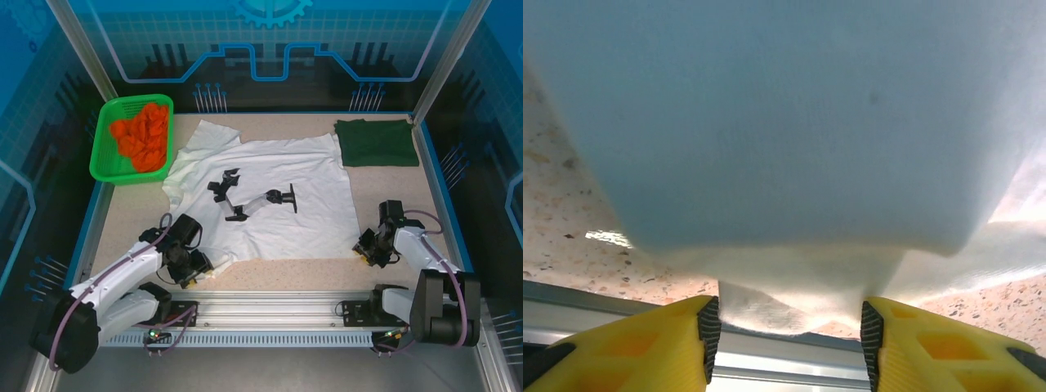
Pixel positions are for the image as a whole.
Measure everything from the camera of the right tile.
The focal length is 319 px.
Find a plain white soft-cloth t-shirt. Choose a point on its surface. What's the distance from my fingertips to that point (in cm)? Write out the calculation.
Where the fingertips would meet: pixel (789, 312), depth ≈ 9.3 cm
Plain white soft-cloth t-shirt: pixel (792, 122), depth ≈ 6.7 cm
Ahead = object depth - fingertip depth = 6.7 - 9.3 = -2.6 cm
Right of the fingertips ≈ 0.1 cm
Down from the fingertips ≈ -5.0 cm
Total distance = √(ahead² + right² + down²) = √((-2.6)² + 0.1² + (-5.0)²) = 5.6 cm
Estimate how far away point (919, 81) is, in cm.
6.7
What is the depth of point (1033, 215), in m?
0.101
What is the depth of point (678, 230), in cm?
8.3
